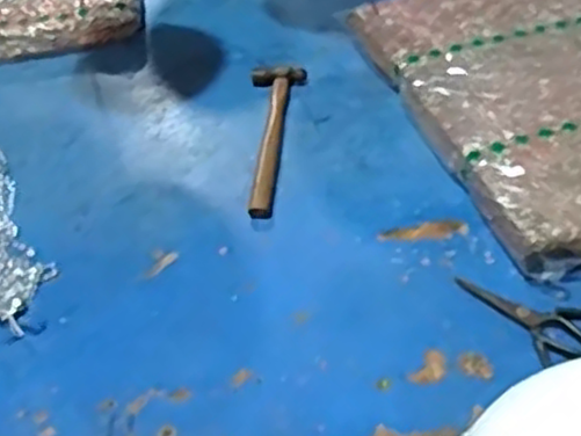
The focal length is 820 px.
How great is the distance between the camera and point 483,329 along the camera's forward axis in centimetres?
81.8

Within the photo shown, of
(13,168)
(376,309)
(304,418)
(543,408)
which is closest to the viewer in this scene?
(543,408)

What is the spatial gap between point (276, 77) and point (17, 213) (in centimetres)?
39.1

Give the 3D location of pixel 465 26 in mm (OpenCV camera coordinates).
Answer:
(243, -267, 1117)

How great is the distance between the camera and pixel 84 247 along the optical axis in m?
0.949

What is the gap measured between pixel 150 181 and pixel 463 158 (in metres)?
0.383

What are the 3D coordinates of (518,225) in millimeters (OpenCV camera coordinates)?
(235, 6, 853)

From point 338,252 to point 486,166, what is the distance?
0.629 feet

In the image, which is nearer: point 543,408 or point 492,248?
point 543,408

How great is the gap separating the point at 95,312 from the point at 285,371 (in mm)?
218

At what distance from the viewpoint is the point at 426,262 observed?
895mm

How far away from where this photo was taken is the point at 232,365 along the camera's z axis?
81.2 centimetres

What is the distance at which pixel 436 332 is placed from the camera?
82.3 cm

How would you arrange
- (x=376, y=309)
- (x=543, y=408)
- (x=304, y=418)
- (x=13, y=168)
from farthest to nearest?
(x=13, y=168) → (x=376, y=309) → (x=304, y=418) → (x=543, y=408)

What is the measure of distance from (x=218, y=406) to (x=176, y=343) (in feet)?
0.269

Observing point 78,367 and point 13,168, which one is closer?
point 78,367

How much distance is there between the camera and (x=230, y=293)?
88.3 centimetres

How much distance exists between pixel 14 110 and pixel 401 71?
0.556 meters

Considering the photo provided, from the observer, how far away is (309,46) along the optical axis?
1187 millimetres

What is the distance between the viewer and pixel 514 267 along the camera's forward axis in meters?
0.883

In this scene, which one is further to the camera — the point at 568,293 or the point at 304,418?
the point at 568,293

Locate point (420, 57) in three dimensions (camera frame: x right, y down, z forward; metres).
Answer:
(0.174, -0.216, 1.081)

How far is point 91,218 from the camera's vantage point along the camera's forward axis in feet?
3.234
